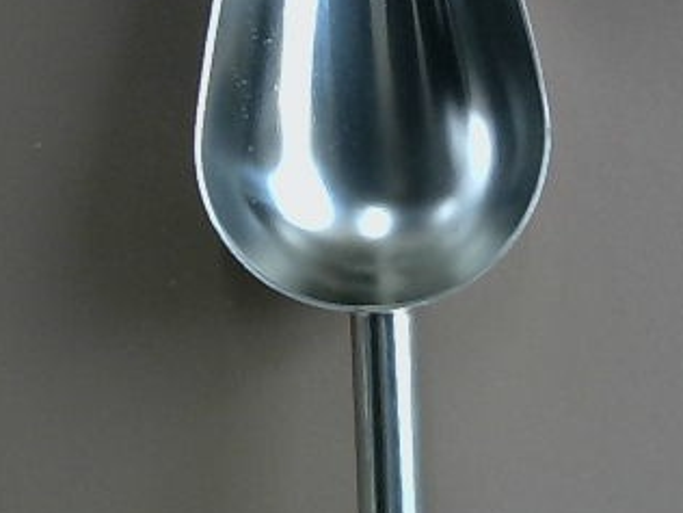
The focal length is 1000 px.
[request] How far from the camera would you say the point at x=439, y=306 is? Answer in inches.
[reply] Around 12.3 in
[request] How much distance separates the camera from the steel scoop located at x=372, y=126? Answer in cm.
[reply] Around 28.4 cm
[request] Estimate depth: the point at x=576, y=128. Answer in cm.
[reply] Around 30.0 cm
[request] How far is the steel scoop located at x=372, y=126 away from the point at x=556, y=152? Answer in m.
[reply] Around 0.060 m
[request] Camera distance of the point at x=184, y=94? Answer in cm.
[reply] Around 31.5 cm
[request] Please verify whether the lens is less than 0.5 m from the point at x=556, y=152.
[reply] Yes
